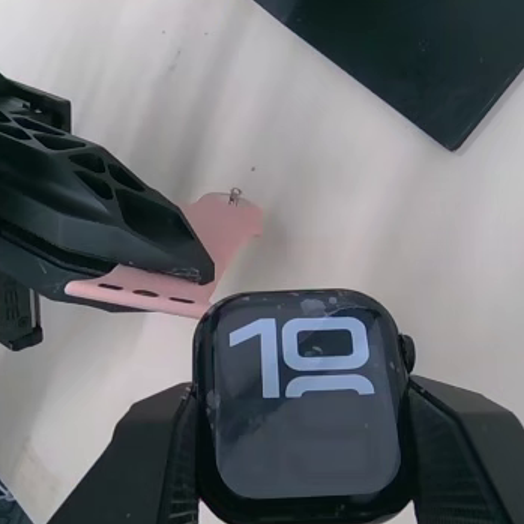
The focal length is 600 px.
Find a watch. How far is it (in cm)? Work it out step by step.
Pixel: (305, 403)
Opposite edges: (200, 414), (406, 404)
Size in the image = √((406 − 200)² + (414 − 404)²) = 206 px
True size ≈ 3.2 cm
Distance from the camera = focal length × true size ÷ size in the image = 600 × 3.2 ÷ 206 = 9.3 cm
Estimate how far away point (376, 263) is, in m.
0.192
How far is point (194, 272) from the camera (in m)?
0.139
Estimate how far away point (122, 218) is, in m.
0.123
